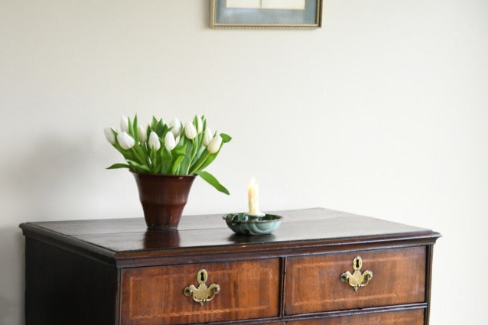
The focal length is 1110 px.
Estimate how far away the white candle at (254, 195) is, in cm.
282.8
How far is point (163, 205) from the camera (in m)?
2.818
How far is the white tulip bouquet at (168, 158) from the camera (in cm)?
284.6
